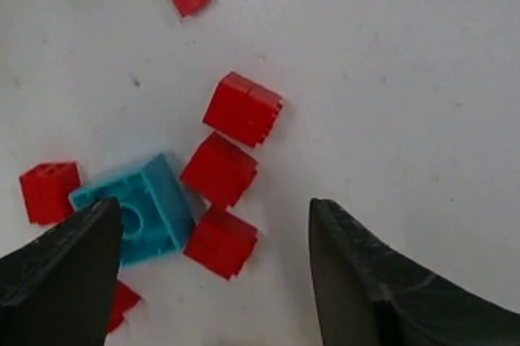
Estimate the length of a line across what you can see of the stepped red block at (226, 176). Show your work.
Real size ≈ 2.0 cm
Edges: (195, 154), (244, 189)
Apparent size = √((244 - 195)² + (189 - 154)²) = 60 px
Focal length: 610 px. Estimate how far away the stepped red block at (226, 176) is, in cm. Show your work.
Depth = focal length × real size / apparent size = 610 × 2.0 / 60 = 20.3 cm
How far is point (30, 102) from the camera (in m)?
0.230
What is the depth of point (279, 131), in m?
0.208
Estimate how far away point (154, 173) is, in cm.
20.6
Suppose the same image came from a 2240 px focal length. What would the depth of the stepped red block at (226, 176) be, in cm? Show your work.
Depth = focal length × real size / apparent size = 2240 × 2.0 / 60 = 74.7 cm
